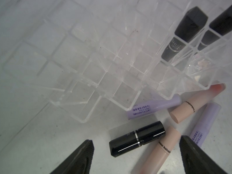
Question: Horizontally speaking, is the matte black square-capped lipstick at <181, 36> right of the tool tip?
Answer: Yes

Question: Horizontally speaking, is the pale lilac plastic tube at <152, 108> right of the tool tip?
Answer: Yes

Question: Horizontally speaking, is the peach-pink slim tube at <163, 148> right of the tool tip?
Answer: Yes

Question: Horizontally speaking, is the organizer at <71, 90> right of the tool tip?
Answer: No

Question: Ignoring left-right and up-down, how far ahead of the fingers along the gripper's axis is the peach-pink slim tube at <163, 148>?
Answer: 1.9 centimeters

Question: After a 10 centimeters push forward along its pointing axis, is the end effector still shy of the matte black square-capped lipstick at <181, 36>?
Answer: No

